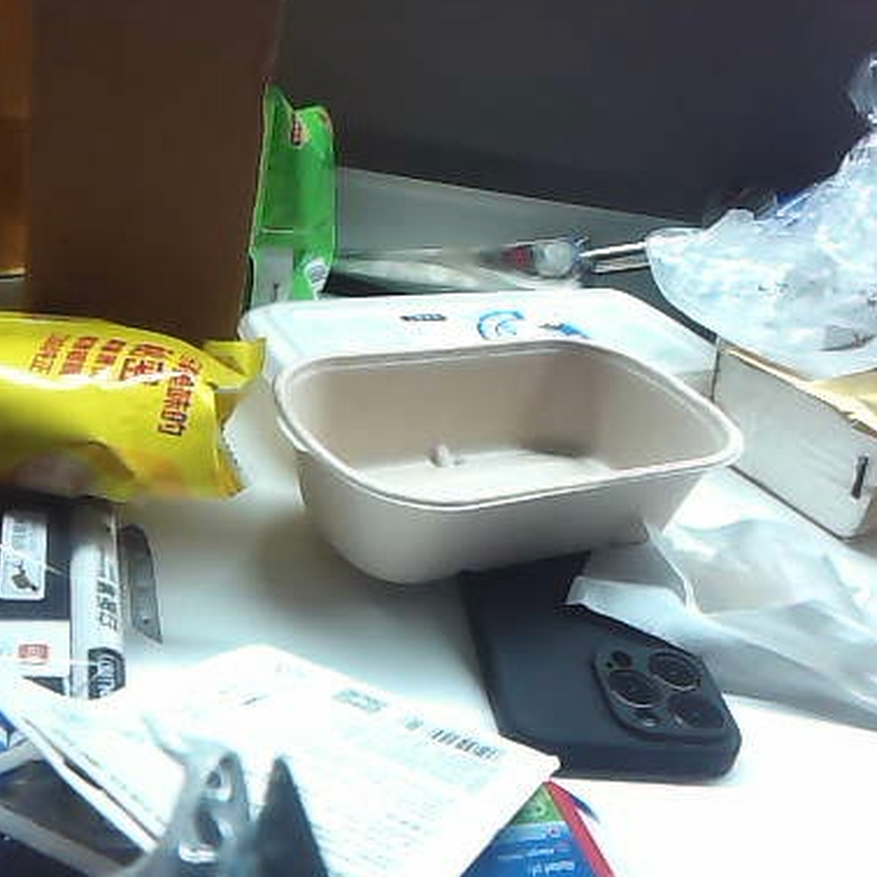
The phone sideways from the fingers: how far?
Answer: 3.6 inches right.
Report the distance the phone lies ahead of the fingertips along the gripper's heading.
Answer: Around 7.8 inches.
